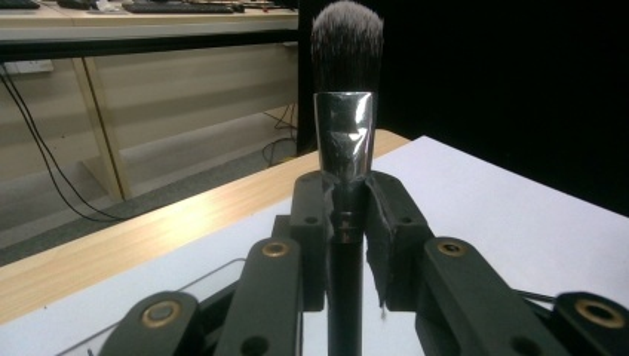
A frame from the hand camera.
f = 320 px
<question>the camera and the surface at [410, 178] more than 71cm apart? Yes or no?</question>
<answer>No</answer>
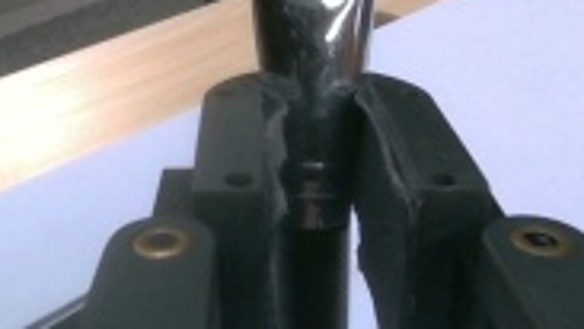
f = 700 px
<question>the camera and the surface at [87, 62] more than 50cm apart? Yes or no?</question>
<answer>No</answer>
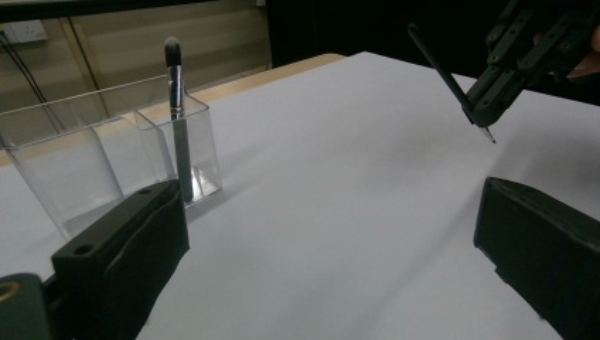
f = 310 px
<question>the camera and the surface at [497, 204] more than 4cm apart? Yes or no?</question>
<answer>Yes</answer>
